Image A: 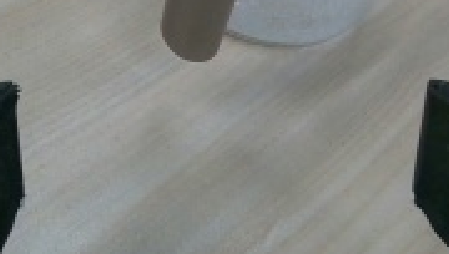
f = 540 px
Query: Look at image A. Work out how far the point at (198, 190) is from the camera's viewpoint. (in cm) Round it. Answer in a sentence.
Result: Looking through the camera, the point at (198, 190) is about 15 centimetres away.
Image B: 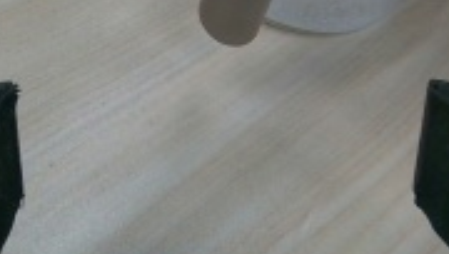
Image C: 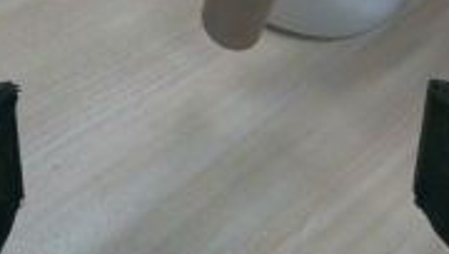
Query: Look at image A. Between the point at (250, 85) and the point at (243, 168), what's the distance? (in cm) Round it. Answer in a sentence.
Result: In the real scene, the point at (250, 85) and the point at (243, 168) are separated by 3 centimetres, point to point.
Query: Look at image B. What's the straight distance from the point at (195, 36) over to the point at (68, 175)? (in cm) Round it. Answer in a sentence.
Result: The point at (68, 175) lies at a distance from the point at (195, 36) of about 6 centimetres.
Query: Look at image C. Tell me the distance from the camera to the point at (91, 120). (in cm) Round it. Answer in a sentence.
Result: From where the picture was taken, the point at (91, 120) is about 15 centimetres away.
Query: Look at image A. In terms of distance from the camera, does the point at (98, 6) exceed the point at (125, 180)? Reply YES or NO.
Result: YES
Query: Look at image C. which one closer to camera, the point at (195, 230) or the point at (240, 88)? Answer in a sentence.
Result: Of the point at (195, 230) and the point at (240, 88), nearest the camera position is the point at (195, 230).
